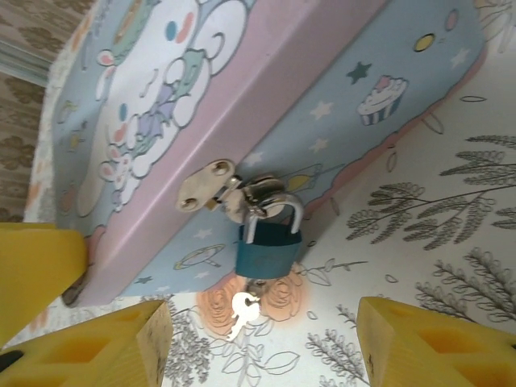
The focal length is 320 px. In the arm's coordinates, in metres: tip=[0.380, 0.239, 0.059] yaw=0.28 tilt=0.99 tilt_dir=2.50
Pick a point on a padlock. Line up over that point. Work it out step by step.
Padlock: pixel (268, 247)
Going straight down, the gripper lands at: (339, 305)
Error right in the picture ≈ -0.010 m
Error up in the picture ≈ 0.022 m
Picture right, in the arm's axes = (cos(yaw), sin(yaw)) = (cos(0.28), sin(0.28)) = (0.961, 0.276)
Picture up, in the arm's axes = (-sin(yaw), cos(yaw)) = (-0.276, 0.961)
Move = error right × picture right + error up × picture up = -0.010 × (0.961, 0.276) + 0.022 × (-0.276, 0.961) = (-0.016, 0.018) m
Target = tip + move = (0.380, 0.239) + (-0.016, 0.018) = (0.364, 0.257) m
Distance to move = √((-0.016)² + 0.018²) = 0.024 m
Lined up already (within 0.02 m)? 0.024 ≥ 0.02, so no
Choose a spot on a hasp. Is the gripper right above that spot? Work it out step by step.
Hasp: pixel (205, 184)
Going straight down, the gripper lands at: (339, 305)
Error right in the picture ≈ -0.003 m
Error up in the picture ≈ 0.036 m
Picture right, in the arm's axes = (cos(yaw), sin(yaw)) = (cos(0.28), sin(0.28)) = (0.961, 0.276)
Picture up, in the arm's axes = (-sin(yaw), cos(yaw)) = (-0.276, 0.961)
Move = error right × picture right + error up × picture up = -0.003 × (0.961, 0.276) + 0.036 × (-0.276, 0.961) = (-0.013, 0.034) m
Target = tip + move = (0.380, 0.239) + (-0.013, 0.034) = (0.367, 0.273) m
Distance to move = √((-0.013)² + 0.034²) = 0.036 m
Lined up (within 0.02 m)? 0.036 ≥ 0.02, so no
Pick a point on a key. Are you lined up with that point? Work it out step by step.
Key: pixel (243, 311)
Going straight down, the gripper lands at: (339, 305)
Error right in the picture ≈ -0.054 m
Error up in the picture ≈ -0.004 m
Picture right, in the arm's axes = (cos(yaw), sin(yaw)) = (cos(0.28), sin(0.28)) = (0.961, 0.276)
Picture up, in the arm's axes = (-sin(yaw), cos(yaw)) = (-0.276, 0.961)
Move = error right × picture right + error up × picture up = -0.054 × (0.961, 0.276) + (-0.004) × (-0.276, 0.961) = (-0.051, -0.019) m
Target = tip + move = (0.380, 0.239) + (-0.051, -0.019) = (0.329, 0.220) m
Distance to move = √((-0.051)² + (-0.019)²) = 0.054 m
Lined up (within 0.02 m)? 0.054 ≥ 0.02, so no
